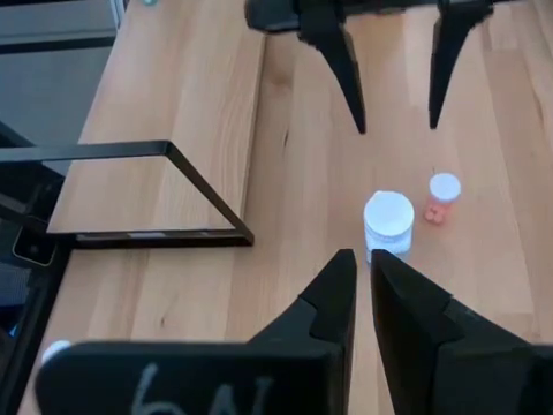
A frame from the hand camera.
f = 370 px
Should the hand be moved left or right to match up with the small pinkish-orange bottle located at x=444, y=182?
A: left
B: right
B

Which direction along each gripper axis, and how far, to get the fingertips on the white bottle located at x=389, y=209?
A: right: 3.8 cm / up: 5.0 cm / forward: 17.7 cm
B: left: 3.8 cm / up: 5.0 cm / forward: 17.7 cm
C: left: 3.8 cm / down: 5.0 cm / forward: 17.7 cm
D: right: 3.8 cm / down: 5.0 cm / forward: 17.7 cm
D

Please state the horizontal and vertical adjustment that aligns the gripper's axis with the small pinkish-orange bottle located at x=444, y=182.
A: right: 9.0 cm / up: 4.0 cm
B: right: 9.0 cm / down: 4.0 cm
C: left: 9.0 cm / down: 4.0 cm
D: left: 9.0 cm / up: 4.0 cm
B

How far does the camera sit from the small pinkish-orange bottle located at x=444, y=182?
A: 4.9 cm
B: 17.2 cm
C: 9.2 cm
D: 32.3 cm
D

